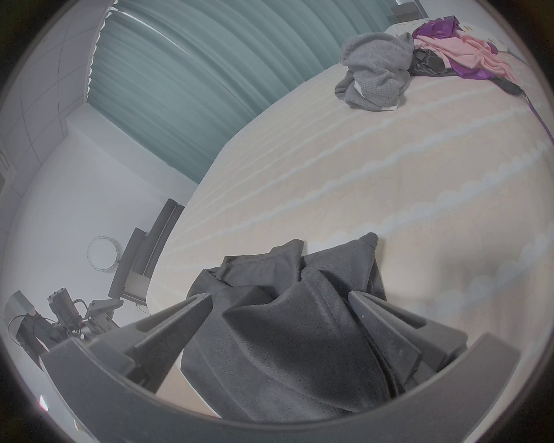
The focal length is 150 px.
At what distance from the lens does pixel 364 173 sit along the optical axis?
0.16 metres

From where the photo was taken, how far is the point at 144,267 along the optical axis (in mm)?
1531

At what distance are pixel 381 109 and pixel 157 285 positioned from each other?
0.92 m

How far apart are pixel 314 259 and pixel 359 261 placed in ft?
0.13

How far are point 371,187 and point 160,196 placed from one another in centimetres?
257.9

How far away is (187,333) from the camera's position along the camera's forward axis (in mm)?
61

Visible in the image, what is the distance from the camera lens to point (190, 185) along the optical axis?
7.507 feet

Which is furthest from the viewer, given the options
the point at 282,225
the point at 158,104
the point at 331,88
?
the point at 158,104

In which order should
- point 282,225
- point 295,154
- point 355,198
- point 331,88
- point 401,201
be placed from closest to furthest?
point 401,201 → point 355,198 → point 282,225 → point 295,154 → point 331,88

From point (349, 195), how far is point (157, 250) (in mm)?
2366

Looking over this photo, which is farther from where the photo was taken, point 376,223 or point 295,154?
point 295,154

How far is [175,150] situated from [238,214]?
7.534ft

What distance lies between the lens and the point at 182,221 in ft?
2.39

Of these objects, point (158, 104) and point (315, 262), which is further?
point (158, 104)

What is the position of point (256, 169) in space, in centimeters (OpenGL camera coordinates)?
(-5.2, 13.5, -37.5)

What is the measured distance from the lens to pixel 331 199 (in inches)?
6.75

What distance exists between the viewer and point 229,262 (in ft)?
0.69

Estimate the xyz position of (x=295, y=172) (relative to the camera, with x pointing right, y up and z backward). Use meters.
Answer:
(0.033, 0.083, -0.248)

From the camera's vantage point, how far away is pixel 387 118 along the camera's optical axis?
6.64 inches

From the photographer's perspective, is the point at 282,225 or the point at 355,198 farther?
the point at 282,225

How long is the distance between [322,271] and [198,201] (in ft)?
2.37

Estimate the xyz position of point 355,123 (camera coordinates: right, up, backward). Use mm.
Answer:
(136, 169, -212)

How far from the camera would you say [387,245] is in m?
0.11
